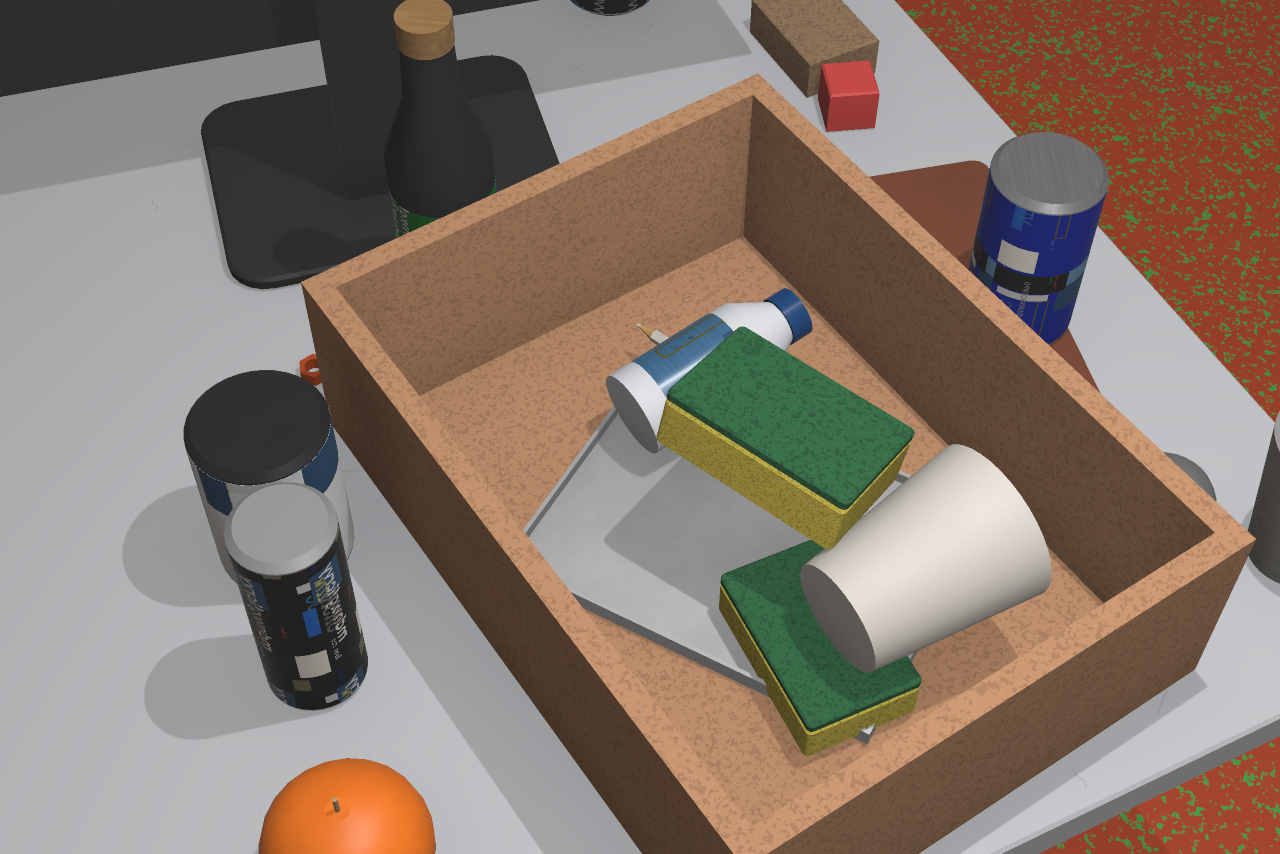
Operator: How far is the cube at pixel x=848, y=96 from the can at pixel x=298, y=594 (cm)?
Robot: 53.6 centimeters.
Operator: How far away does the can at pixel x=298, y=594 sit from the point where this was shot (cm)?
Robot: 85.6 centimeters.
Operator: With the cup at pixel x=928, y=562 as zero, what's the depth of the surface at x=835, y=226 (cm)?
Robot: 17.1 centimeters.
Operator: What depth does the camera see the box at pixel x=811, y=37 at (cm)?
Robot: 123.0 centimeters.
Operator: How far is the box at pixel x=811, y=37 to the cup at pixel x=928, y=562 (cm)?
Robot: 48.4 centimeters.
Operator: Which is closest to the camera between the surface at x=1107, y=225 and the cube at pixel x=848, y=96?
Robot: The cube at pixel x=848, y=96.
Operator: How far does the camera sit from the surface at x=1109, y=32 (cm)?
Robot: 224.0 centimeters.
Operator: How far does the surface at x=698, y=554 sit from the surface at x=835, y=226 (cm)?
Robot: 20.7 centimeters.
